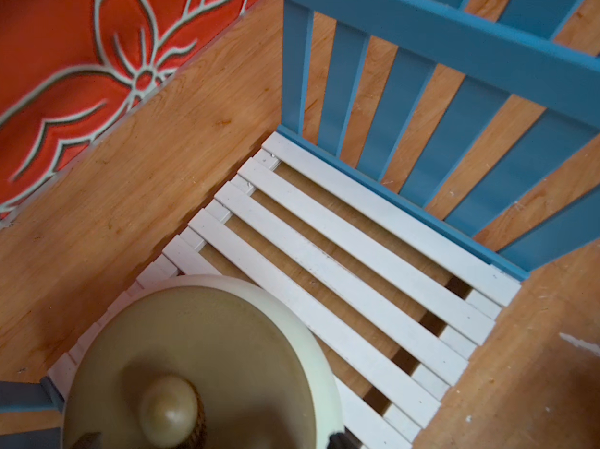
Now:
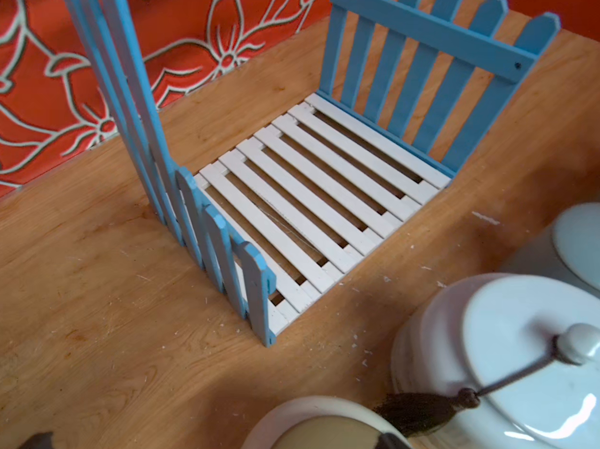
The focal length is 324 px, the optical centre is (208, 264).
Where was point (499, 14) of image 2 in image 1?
out of view
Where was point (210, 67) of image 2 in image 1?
[119, 96]
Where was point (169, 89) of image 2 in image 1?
[62, 144]
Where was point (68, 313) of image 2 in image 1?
out of view
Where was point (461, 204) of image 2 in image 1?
[538, 318]
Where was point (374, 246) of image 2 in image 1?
[406, 445]
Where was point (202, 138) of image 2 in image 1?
[114, 229]
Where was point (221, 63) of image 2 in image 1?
[135, 86]
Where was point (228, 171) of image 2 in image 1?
hidden
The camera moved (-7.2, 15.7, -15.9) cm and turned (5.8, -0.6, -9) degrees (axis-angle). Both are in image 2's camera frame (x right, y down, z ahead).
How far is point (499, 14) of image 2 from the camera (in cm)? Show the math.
Match in image 1: out of view, so can't triangulate
Depth by eye ≈ 26.2 cm
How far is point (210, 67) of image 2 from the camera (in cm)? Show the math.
Match in image 1: (119, 96)
Lens distortion: small, but non-square pixels can throw off triangulation
Depth by eye ≈ 54.1 cm
